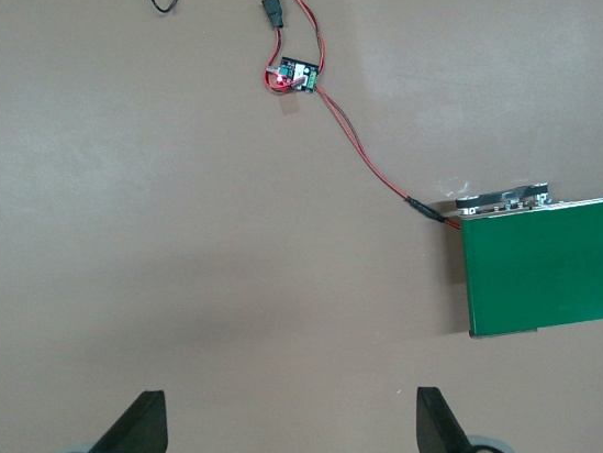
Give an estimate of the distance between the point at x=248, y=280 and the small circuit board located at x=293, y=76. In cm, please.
approx 28.1 centimeters
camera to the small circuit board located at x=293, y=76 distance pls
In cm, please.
Roughly 54.9 centimeters from the viewpoint.
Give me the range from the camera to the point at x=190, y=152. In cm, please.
About 58.3 centimeters.
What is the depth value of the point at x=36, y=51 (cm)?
Estimated at 57.6 centimeters.
